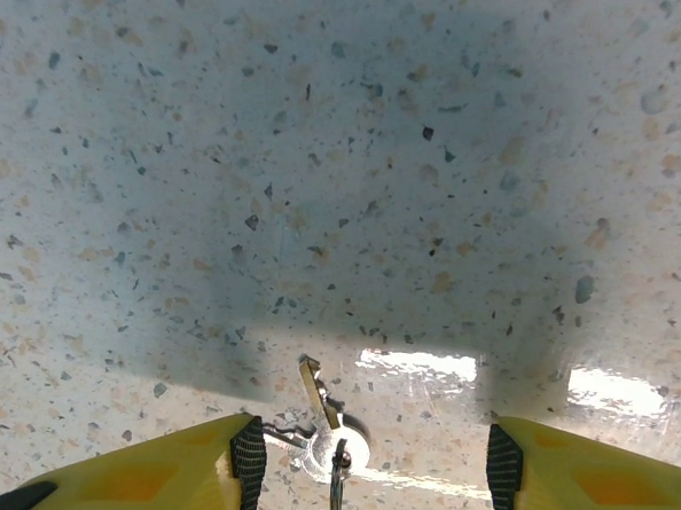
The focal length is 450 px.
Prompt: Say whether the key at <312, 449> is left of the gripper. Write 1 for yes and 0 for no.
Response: 1

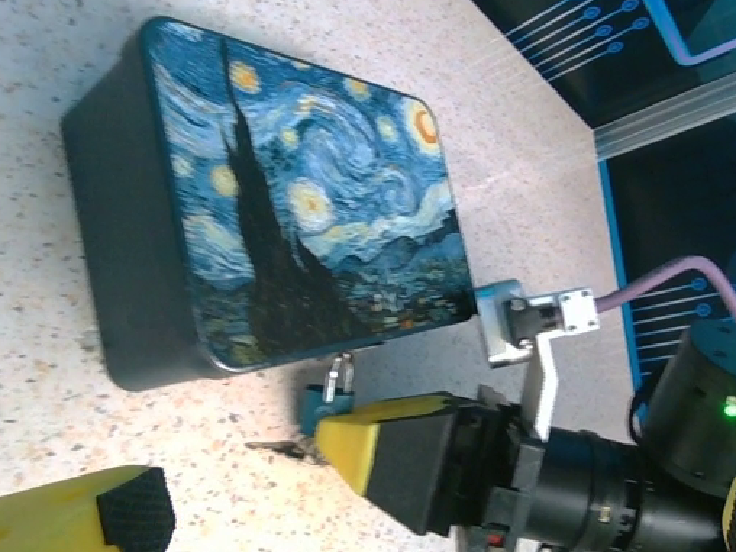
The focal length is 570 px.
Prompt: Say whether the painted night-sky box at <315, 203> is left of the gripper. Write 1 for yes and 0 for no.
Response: 1

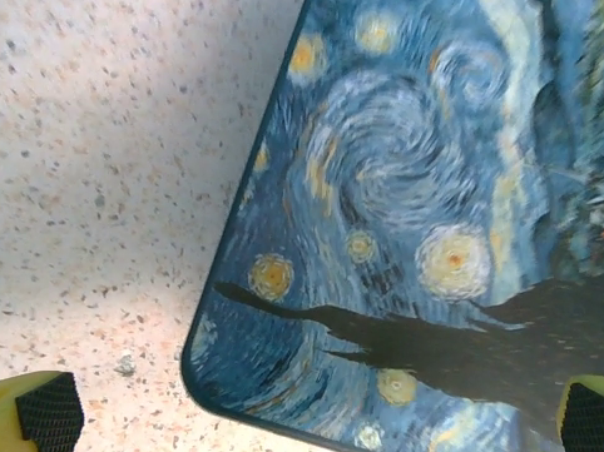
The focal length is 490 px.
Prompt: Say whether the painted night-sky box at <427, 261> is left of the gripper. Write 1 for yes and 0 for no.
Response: 0

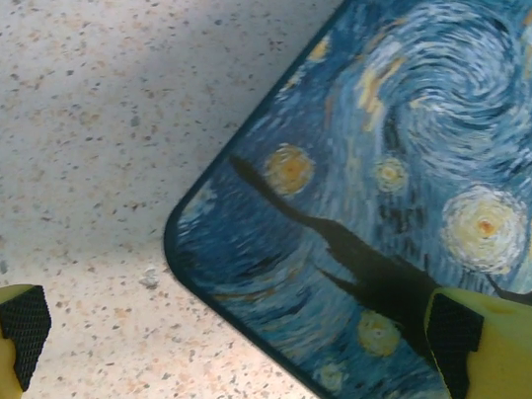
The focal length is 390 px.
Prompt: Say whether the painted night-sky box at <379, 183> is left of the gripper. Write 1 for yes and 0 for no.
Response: 0

